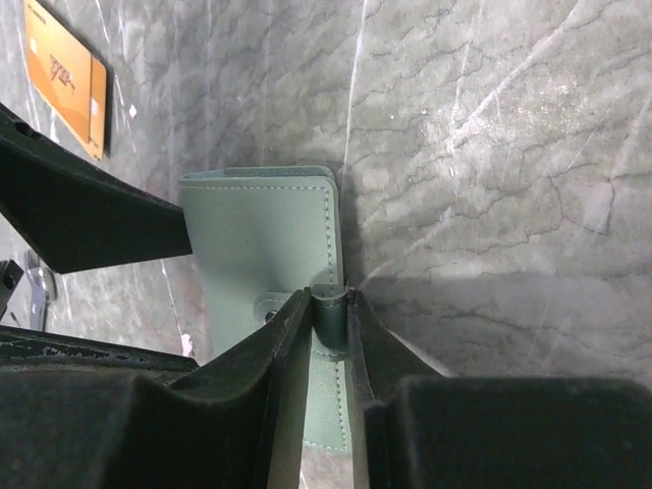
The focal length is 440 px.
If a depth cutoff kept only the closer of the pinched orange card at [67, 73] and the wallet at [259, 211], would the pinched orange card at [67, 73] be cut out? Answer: Yes
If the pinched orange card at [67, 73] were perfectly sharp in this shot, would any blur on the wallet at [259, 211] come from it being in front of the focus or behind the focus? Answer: In front of the focus
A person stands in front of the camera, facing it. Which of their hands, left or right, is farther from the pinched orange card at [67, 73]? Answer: Left
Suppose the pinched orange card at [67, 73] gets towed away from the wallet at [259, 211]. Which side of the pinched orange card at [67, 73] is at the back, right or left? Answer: Right
